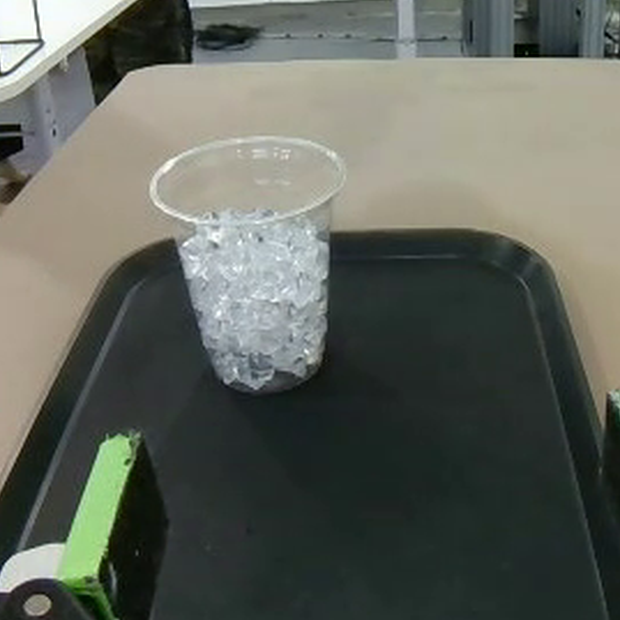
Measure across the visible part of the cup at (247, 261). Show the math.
Physical span ≈ 12.8 cm
Opposite edges: (247, 137), (247, 390)
Apparent span = 390 - 137 = 253 px
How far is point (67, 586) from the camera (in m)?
0.09
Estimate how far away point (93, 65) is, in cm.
253.4
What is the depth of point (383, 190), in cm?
61.0
